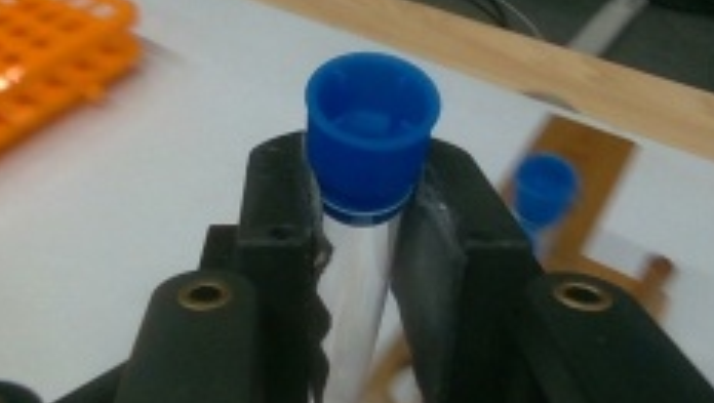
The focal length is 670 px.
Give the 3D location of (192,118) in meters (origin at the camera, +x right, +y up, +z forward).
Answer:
(-0.102, 0.051, 0.402)

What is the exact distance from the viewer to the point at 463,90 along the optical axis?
0.427 m

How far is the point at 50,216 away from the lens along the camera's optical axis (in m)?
0.341

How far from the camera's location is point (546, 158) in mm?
194

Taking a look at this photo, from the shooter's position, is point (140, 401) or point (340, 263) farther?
point (340, 263)

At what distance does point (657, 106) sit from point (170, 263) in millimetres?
328

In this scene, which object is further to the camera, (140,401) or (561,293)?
(561,293)

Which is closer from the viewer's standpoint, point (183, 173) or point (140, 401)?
point (140, 401)

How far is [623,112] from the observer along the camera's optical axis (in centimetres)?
44.8

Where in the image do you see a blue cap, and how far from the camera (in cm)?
[370,149], 6.9 cm

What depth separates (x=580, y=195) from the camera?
0.795 ft

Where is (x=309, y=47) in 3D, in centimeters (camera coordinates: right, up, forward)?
(-3.4, 10.8, 46.1)

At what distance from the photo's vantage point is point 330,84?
0.074m

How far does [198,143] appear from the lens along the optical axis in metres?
0.387

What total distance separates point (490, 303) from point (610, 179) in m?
0.191

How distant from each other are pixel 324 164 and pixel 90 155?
340 millimetres

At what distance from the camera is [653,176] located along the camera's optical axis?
0.375 metres

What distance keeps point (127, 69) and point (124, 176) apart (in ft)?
0.356
